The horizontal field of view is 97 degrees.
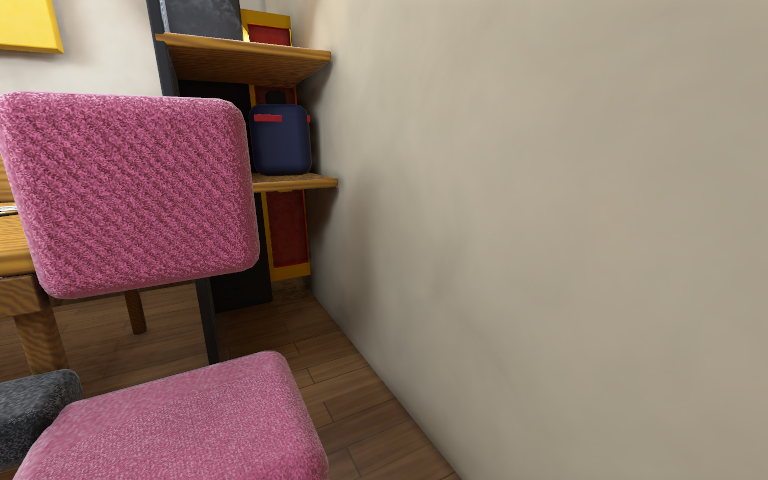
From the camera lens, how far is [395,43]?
1004mm

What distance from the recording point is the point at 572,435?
0.649 metres

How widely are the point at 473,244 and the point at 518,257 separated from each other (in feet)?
0.442

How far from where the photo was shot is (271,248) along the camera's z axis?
7.050 feet

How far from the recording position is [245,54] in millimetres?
1302

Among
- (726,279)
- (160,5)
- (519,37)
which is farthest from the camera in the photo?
(160,5)

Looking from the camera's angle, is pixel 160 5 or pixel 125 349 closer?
pixel 160 5

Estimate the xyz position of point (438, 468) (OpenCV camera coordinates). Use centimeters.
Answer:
(16.6, 69.6, 104.3)

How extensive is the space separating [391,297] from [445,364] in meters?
0.336

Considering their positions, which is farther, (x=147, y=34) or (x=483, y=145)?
(x=147, y=34)

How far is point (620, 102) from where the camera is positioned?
499 mm

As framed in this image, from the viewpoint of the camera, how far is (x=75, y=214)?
77.2cm

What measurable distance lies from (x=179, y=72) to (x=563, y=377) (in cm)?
188.8

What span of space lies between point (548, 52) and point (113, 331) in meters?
2.345

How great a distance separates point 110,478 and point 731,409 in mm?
964

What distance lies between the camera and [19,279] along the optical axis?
773 millimetres

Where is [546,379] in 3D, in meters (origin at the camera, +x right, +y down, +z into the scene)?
(0.325, 0.279, 0.685)

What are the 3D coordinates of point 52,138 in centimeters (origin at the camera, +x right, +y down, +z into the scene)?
(-70.3, -21.5, 72.7)

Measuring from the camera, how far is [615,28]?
1.613 feet

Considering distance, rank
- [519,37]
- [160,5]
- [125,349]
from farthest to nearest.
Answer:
[125,349], [160,5], [519,37]

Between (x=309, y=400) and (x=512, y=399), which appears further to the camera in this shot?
(x=309, y=400)

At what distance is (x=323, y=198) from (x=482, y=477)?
1378mm

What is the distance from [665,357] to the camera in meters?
0.492
